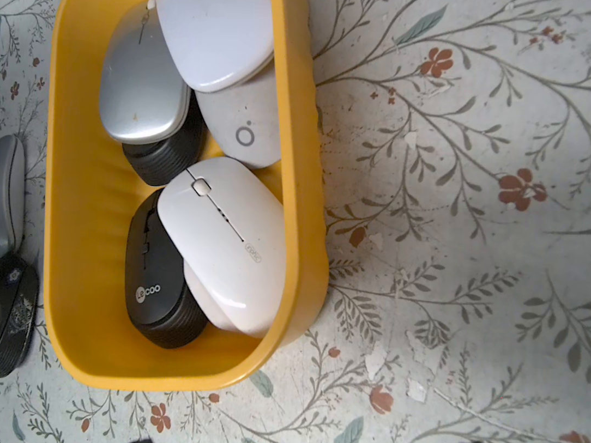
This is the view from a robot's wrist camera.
- Estimate the camera's range to the storage box near (84,248).
1) 22.6 cm 2) 85.0 cm 3) 43.8 cm 4) 11.7 cm
- 1
- I'm wondering how far the floral desk near (538,328) is from the surface at (520,247).
1) 5.9 cm 2) 3.5 cm 3) 10.2 cm 4) 2.0 cm
- 2
- Check whether the distance from the camera to the floral desk near (538,328) is below 8 cm.
1) No 2) Yes
- 1
- Along the viewing direction, how far away is the surface at (499,270)?
1) 10.1 cm 2) 16.8 cm
- 2
- Tell me how far it is between the storage box near (84,248) and the surface at (91,384).
1) 4.7 cm 2) 8.0 cm
- 2
- Less than 45 cm between the lens and the surface at (443,173)?
1) Yes 2) No
- 1
- The surface at (443,173) to the surface at (406,419), how far?
1) 24.5 cm 2) 11.7 cm
- 2
- the depth at the surface at (520,247)?
1) 31.3 cm 2) 16.6 cm
- 2
